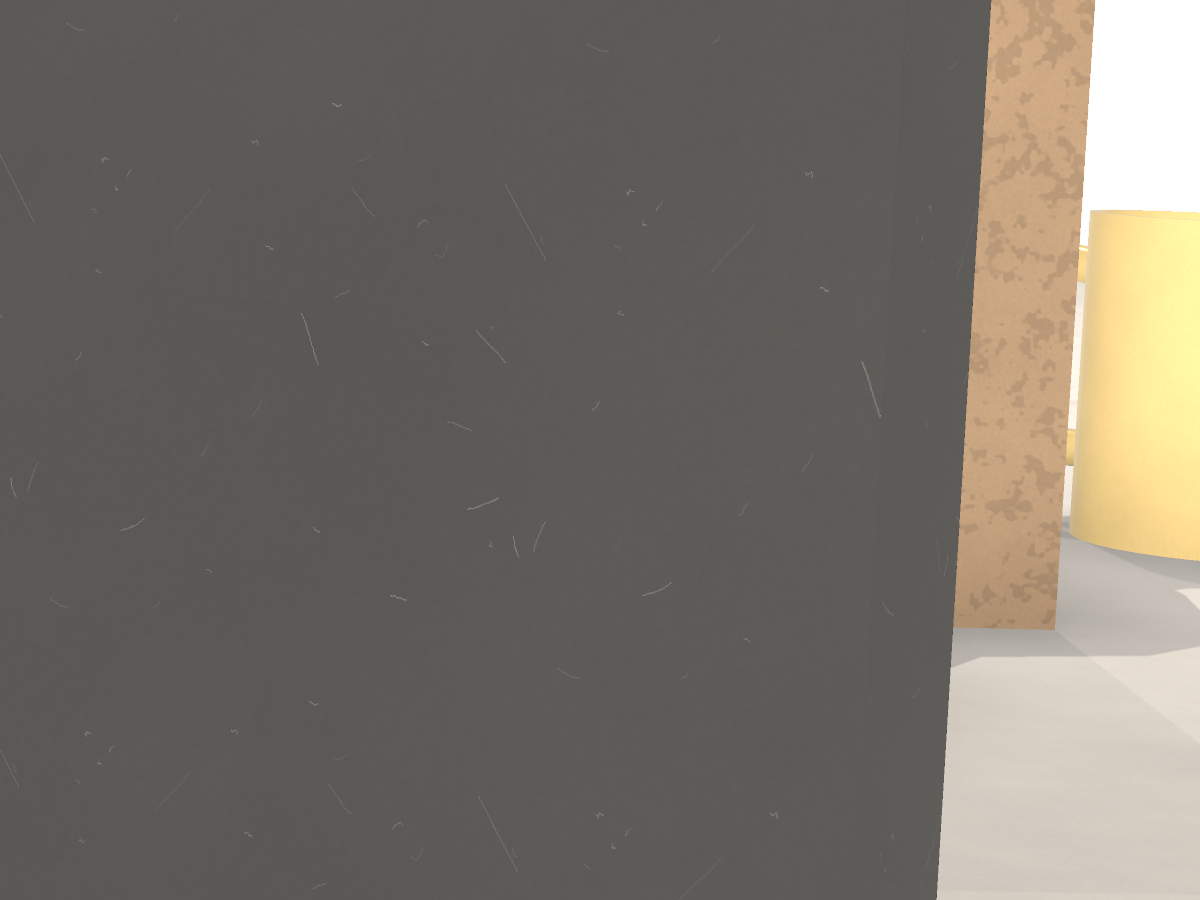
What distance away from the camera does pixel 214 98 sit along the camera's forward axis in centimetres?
27.4

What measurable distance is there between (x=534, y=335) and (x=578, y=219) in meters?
0.011

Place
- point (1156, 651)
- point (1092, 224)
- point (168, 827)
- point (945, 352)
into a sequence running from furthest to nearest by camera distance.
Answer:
point (1092, 224) → point (1156, 651) → point (168, 827) → point (945, 352)

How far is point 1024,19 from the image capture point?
64.6 cm

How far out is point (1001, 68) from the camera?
2.121 feet

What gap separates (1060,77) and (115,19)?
39.7 centimetres

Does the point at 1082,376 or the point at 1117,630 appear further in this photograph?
the point at 1082,376

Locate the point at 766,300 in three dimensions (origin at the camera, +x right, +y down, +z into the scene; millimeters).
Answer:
(13, -12, 253)

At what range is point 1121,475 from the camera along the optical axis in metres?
0.789

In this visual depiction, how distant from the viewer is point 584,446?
0.261 m

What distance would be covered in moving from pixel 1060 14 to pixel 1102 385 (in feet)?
0.555

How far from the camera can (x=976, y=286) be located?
2.136 feet

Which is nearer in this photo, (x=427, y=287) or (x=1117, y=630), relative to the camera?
(x=427, y=287)

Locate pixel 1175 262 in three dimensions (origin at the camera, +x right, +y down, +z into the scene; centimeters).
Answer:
(14.2, -4.6, 77.5)

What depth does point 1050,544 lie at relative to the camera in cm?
66.0

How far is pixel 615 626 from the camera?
0.856 feet

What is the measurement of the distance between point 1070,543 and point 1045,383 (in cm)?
15.0

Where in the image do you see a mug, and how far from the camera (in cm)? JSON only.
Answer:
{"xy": [1139, 385], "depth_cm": 78.4}
